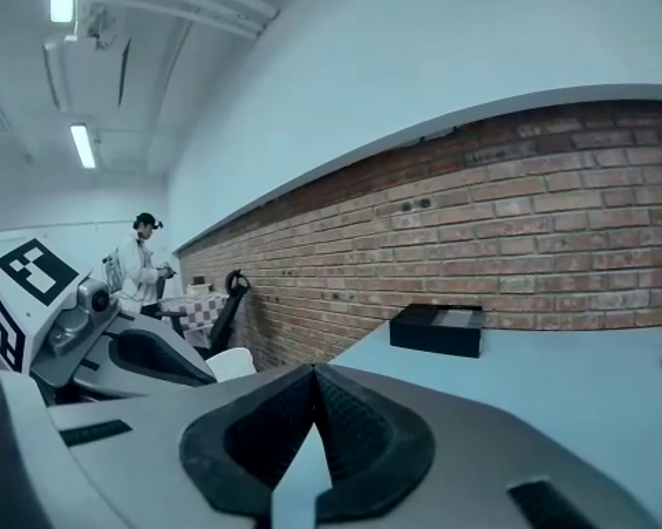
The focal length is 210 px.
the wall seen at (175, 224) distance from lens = 288.7 cm
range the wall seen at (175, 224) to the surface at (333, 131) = 337.3 cm
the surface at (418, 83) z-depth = 51.7 cm
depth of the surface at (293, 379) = 9.1 cm
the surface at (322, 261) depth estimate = 104.7 cm
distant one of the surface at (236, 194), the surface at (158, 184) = the surface at (158, 184)
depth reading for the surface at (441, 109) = 49.6 cm
